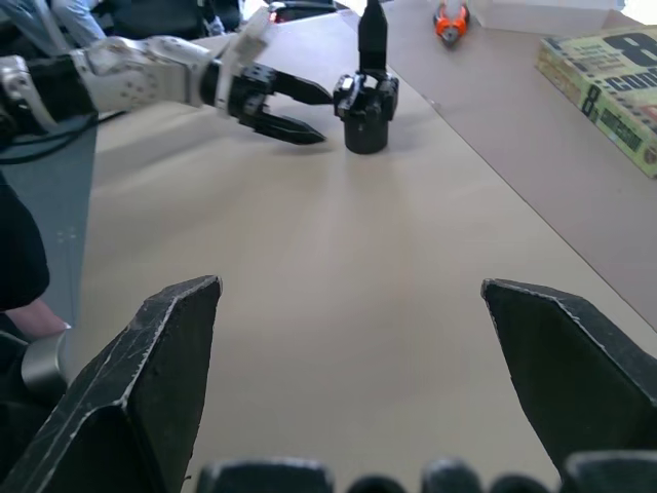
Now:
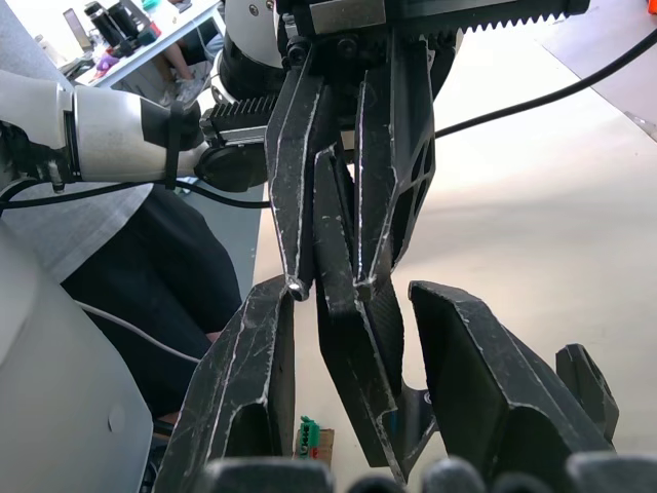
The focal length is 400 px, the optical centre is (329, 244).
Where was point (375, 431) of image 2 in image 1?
moved
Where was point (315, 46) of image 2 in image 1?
moved
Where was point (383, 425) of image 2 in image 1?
moved
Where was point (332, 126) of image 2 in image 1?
moved
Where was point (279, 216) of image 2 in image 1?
moved
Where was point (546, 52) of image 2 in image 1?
hidden
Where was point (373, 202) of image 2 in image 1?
moved
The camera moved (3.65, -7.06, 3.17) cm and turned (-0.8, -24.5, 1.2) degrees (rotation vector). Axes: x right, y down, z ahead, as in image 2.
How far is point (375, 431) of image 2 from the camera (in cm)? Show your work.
In image 1: it moved, so can't triangulate
Estimated depth ≈ 8.7 cm
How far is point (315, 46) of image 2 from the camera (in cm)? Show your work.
In image 1: it moved, so can't triangulate
Estimated depth ≈ 10.5 cm
